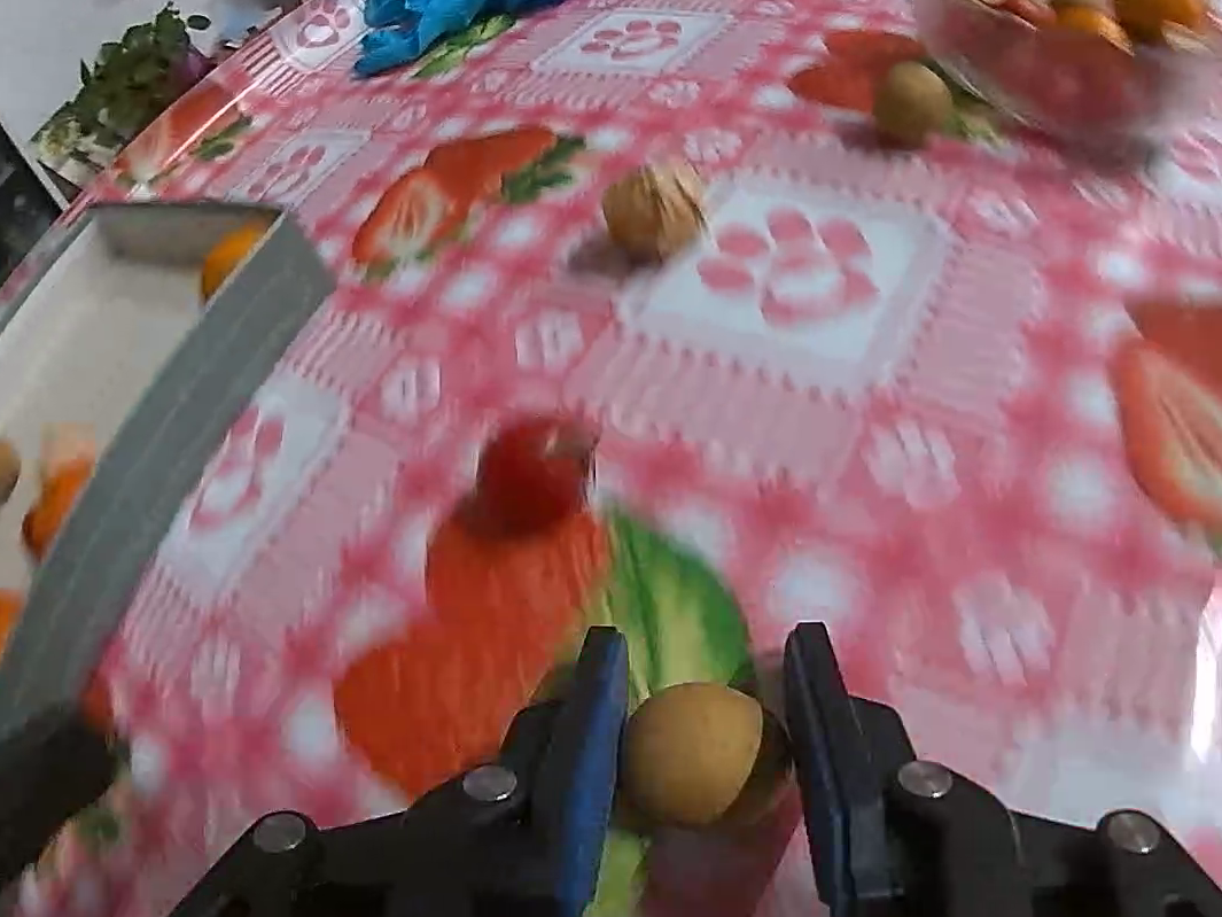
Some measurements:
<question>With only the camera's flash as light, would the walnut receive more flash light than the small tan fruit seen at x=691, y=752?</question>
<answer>No</answer>
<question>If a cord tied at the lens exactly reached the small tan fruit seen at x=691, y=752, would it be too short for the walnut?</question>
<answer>Yes</answer>
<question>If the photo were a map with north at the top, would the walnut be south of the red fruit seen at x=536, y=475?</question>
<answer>No</answer>
